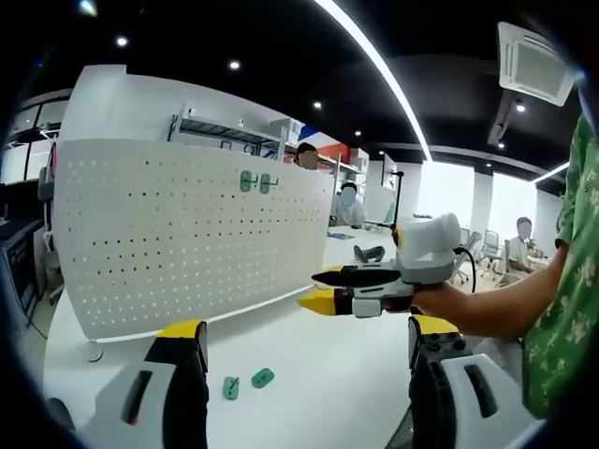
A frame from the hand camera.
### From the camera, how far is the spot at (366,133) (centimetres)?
Somewhere near 442.9 cm.

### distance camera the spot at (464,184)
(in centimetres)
Approximately 398.4 cm.

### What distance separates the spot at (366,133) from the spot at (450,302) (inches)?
That's roughly 202.5 in.

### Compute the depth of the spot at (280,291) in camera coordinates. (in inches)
Roughly 21.4 in from the viewpoint.

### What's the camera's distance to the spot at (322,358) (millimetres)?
327 mm from the camera.

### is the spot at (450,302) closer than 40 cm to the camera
yep

